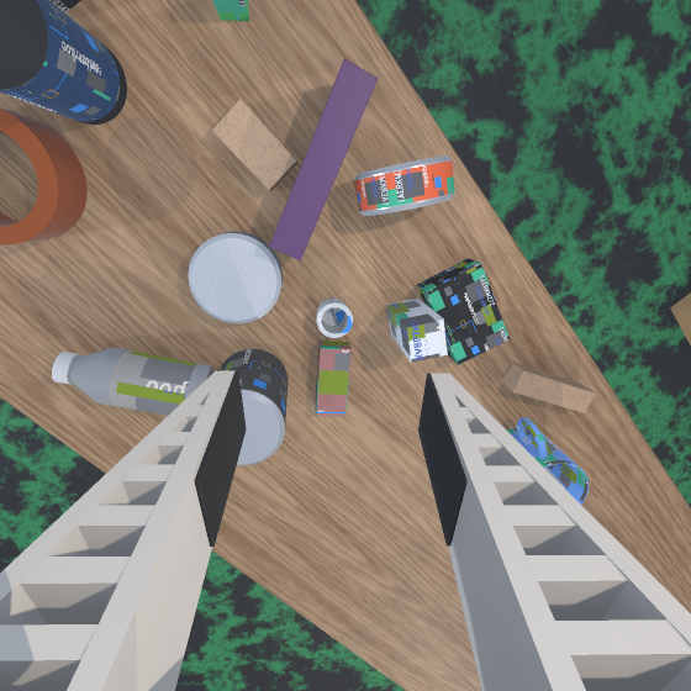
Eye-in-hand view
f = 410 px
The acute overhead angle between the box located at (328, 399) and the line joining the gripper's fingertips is 86°.
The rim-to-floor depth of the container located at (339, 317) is 25 mm.
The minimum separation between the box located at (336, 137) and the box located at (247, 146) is 6 mm.
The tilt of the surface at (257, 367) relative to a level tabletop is 90°.
